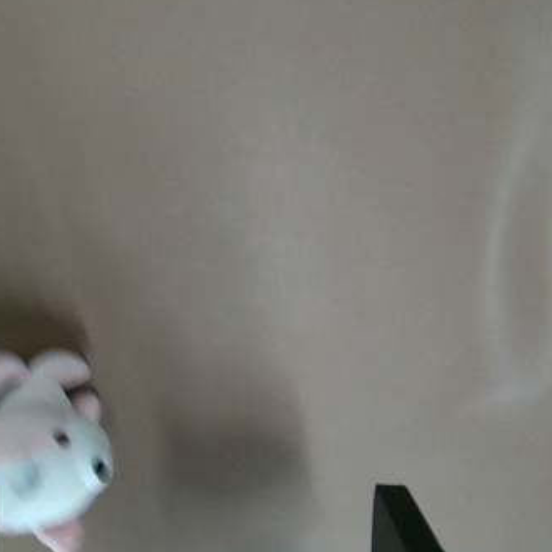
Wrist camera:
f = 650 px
**Question:** What's the forward offset of the small pale pink-and-white dog plush from the fingertips along the tool axis?
A) 33.8 cm
B) 102.8 cm
C) 71.0 cm
D) 49.0 cm
**Answer:** A

**Question:** Side of the small pale pink-and-white dog plush with respect to the end effector: left or right?
A) left
B) right
**Answer:** A

